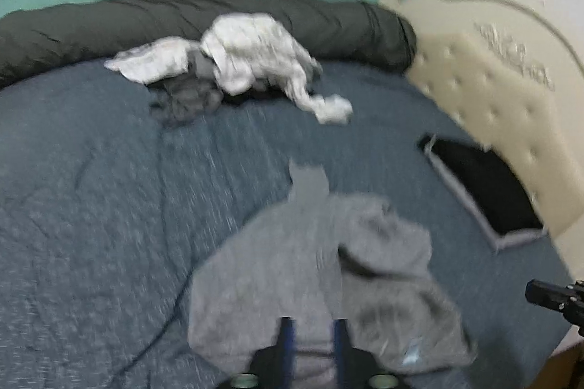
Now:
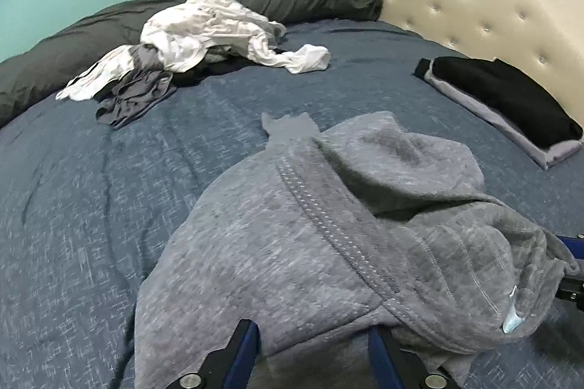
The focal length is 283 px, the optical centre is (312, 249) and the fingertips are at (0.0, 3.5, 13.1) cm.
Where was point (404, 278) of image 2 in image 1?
[356, 321]
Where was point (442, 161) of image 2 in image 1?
[405, 243]
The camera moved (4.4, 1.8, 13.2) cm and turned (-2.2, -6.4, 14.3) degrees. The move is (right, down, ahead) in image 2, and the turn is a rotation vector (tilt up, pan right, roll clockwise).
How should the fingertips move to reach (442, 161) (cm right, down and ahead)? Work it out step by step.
Match in image 1: (405, 243)
Lens distortion: too large to triangulate
Estimated depth ~ 21.2 cm
Right of the camera ~ 10.9 cm
Down from the camera ~ -7.5 cm
From the fingertips = (right, down, depth) - fingertips = (10.9, -7.5, 21.2) - (0.0, 3.5, 13.1) = (10.9, -11.0, 8.1) cm
Would closing now pinch that exact spot? no
